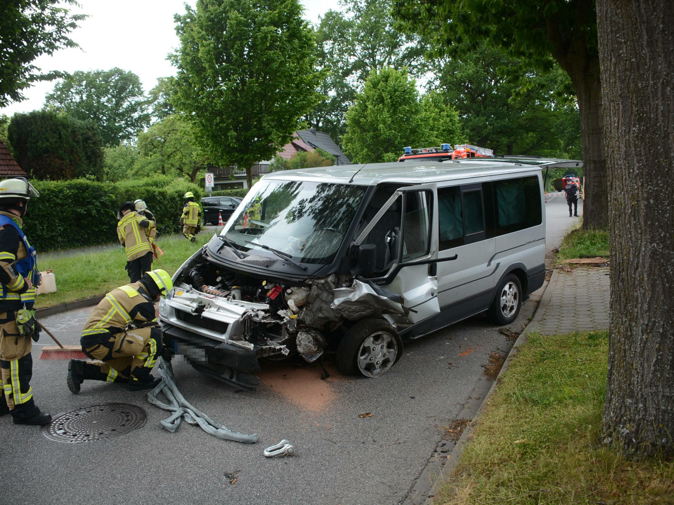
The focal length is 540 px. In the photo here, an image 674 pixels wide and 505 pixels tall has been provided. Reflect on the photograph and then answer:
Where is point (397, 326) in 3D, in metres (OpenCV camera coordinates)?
(0.66, 0.80, 5.94)

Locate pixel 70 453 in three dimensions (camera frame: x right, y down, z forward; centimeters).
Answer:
(-206, 156, 416)

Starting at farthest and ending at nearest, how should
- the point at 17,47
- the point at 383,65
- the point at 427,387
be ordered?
the point at 383,65
the point at 17,47
the point at 427,387

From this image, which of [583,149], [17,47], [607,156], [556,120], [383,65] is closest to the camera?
[607,156]

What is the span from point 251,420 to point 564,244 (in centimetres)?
1120

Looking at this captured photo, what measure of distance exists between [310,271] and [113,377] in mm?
2197

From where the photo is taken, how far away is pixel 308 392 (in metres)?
5.33

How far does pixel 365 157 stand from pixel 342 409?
3133 cm

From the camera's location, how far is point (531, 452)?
369cm

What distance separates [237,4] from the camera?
22119mm

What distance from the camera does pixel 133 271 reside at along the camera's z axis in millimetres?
9215

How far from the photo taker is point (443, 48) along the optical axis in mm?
13381

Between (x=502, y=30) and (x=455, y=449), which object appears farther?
(x=502, y=30)

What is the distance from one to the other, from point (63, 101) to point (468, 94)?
161ft

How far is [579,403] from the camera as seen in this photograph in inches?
169

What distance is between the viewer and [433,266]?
608 cm

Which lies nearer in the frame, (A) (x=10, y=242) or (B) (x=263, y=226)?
(A) (x=10, y=242)

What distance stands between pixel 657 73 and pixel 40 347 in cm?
712

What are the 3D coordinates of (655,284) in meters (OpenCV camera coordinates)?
(1.80, 0.18, 3.12)

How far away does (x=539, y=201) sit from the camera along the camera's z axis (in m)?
8.00

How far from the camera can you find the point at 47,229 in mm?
16124

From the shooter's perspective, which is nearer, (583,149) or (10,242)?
(10,242)

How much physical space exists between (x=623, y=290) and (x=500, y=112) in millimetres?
47957
